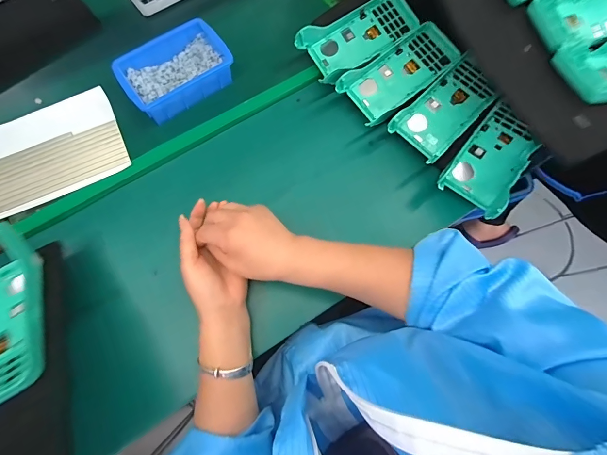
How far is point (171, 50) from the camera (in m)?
0.464
